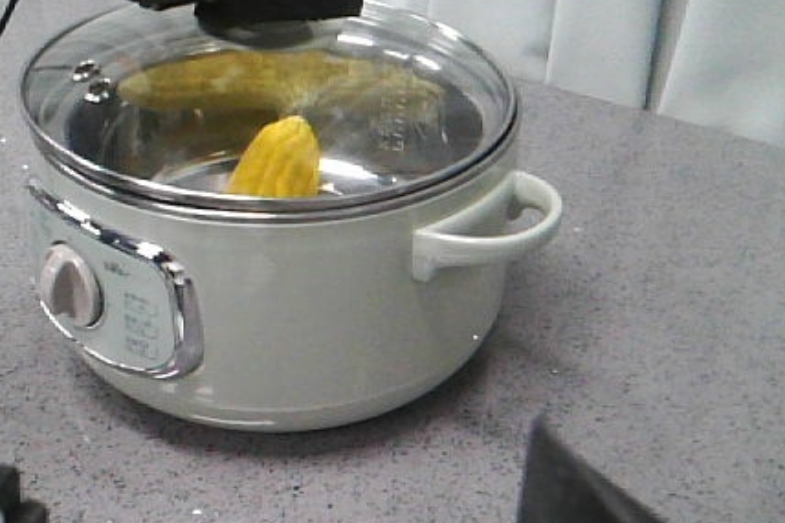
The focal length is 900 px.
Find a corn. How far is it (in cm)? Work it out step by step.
Position in the image: (283, 158)
Edges: (242, 154), (317, 158)
Apparent size = sqrt((317 - 242)^2 + (158 - 154)^2) = 75 px
Real size ≈ 4.1 cm
Depth = focal length * real size / apparent size = 900 * 4.1 / 75 = 49.2 cm
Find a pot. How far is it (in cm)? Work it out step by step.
Position in the image: (266, 314)
Edges: (33, 223), (561, 211)
Apparent size = sqrt((561 - 33)^2 + (223 - 211)^2) = 528 px
Real size ≈ 23.3 cm
Depth = focal length * real size / apparent size = 900 * 23.3 / 528 = 39.7 cm
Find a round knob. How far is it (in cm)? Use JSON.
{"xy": [66, 287], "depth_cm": 40.6}
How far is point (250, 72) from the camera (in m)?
0.519
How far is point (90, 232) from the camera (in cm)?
38.1
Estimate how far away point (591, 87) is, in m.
0.742
